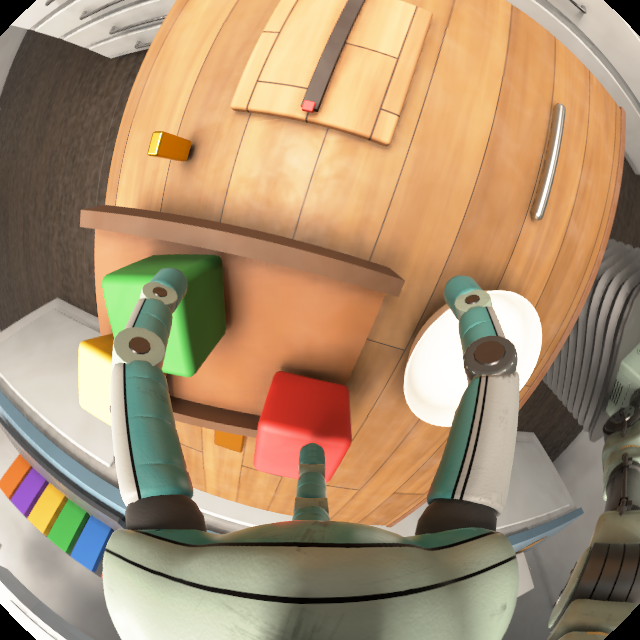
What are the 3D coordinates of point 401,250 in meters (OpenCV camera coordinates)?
(0.083, -0.071, 0.246)

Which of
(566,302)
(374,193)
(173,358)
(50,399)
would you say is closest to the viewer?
(173,358)

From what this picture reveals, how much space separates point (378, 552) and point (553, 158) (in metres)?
0.368

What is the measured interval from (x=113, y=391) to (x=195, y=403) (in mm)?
270

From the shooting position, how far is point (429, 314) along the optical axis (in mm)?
274

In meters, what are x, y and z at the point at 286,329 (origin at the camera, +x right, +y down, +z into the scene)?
(-0.033, 0.009, 0.253)

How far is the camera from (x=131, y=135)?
0.192 m

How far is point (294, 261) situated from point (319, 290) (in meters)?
0.049

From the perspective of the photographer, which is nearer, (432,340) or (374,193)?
(374,193)

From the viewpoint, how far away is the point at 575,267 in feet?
0.755

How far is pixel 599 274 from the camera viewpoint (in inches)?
12.18

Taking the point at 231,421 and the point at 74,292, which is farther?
the point at 74,292

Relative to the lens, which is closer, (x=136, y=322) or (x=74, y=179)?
(x=136, y=322)

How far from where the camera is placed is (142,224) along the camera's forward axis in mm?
164

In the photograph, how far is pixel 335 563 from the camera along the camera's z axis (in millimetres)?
18

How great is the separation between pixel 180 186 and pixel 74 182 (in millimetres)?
1597

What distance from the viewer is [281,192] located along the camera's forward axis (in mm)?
228

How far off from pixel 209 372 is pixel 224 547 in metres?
0.272

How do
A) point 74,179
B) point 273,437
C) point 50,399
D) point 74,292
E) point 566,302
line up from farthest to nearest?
1. point 74,292
2. point 74,179
3. point 50,399
4. point 566,302
5. point 273,437

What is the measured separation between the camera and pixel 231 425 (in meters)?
0.277

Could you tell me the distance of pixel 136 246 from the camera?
19.4cm

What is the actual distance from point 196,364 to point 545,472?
2172 mm

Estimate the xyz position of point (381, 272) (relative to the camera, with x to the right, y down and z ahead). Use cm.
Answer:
(5.2, -4.0, 21.2)
